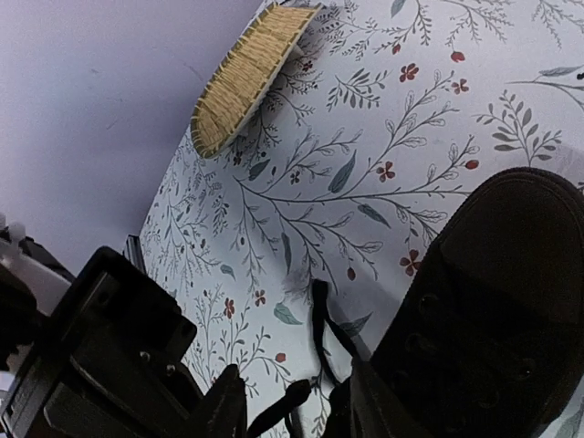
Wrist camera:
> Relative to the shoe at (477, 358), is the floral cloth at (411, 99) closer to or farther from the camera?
Farther.
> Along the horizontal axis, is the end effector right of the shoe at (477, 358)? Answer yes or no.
No.
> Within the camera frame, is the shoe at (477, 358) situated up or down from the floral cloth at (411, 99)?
Down.
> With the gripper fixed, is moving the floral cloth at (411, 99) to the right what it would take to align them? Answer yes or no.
No.
